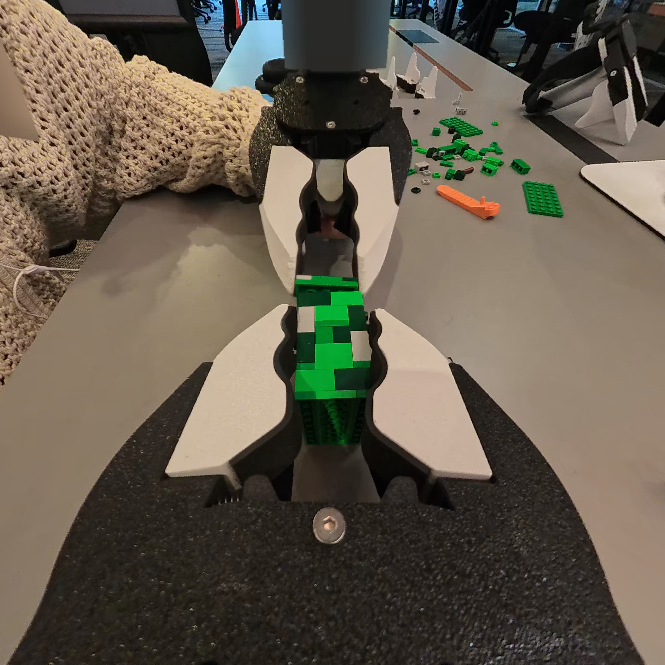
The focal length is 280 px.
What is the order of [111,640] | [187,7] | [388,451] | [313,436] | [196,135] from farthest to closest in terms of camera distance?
[187,7] > [196,135] > [313,436] > [388,451] > [111,640]

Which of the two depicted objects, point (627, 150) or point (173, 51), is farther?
point (173, 51)

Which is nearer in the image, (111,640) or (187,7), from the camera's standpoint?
(111,640)

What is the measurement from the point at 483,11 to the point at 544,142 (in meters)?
3.865

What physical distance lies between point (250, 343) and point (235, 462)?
0.046m

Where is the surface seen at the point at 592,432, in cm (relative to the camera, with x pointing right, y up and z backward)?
(15.2, -5.8, -16.4)

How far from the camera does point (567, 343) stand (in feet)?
0.656

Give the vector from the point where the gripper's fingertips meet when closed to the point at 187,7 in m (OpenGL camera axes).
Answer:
(-0.293, 0.646, -0.420)

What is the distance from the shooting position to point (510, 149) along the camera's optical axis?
39.0 cm

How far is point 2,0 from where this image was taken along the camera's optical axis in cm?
20.1

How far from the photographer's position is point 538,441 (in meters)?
0.161

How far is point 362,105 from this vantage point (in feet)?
0.561

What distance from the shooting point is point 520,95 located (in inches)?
20.80

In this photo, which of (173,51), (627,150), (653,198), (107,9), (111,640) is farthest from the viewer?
(173,51)

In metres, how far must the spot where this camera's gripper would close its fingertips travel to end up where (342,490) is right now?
0.092

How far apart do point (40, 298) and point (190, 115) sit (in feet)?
0.695

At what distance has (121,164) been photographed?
0.286 m

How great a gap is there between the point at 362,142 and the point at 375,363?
156 mm

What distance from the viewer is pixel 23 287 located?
0.723 ft

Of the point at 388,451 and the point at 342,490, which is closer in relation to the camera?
the point at 388,451

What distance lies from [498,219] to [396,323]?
0.258 m

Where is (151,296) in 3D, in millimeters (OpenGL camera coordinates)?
(-145, 29, -224)

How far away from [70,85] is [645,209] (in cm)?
56.2

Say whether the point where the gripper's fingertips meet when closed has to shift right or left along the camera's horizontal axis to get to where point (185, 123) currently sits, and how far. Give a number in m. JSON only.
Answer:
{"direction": "left", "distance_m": 0.141}

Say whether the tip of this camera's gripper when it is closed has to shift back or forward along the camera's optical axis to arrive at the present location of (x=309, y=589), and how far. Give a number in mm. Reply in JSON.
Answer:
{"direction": "back", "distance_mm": 101}

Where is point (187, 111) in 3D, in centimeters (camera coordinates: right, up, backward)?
(-13.9, 21.2, -26.7)

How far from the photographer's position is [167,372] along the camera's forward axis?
185 millimetres
